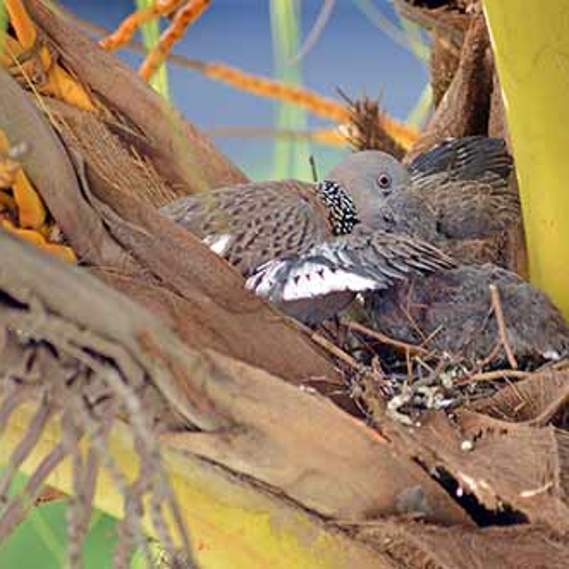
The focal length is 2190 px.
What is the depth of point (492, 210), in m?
1.261
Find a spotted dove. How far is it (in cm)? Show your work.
Location: (310, 234)
Edge pixels: (162, 210), (451, 262)
Apparent size = √((451 - 162)² + (262 - 210)²) = 294 px
True size ≈ 15.4 cm
Distance from the camera = focal length × true size / apparent size = 2190 × 15.4 / 294 = 114.7 cm
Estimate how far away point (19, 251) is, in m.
0.774
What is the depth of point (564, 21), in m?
1.054
